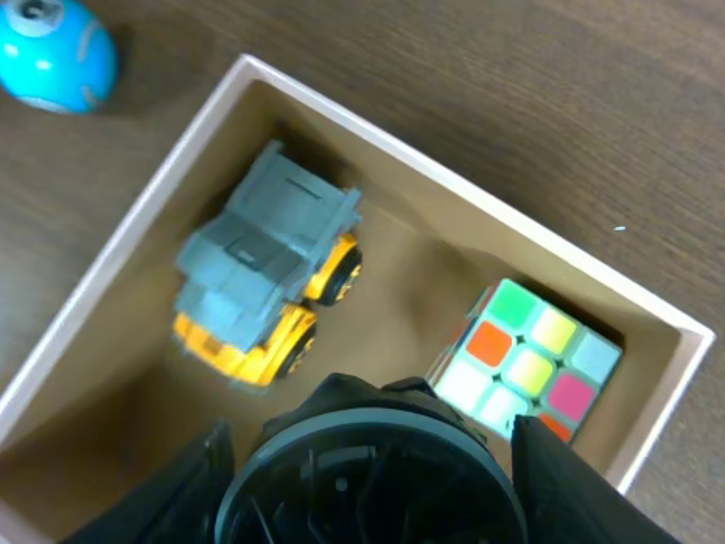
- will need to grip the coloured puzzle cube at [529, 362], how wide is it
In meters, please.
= 0.058
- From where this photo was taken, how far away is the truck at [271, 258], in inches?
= 8.0
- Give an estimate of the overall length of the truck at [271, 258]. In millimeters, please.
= 96
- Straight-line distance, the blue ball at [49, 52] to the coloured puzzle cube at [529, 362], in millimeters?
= 271
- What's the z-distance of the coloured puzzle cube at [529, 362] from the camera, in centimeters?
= 20.4
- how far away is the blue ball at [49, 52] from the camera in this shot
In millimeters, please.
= 249
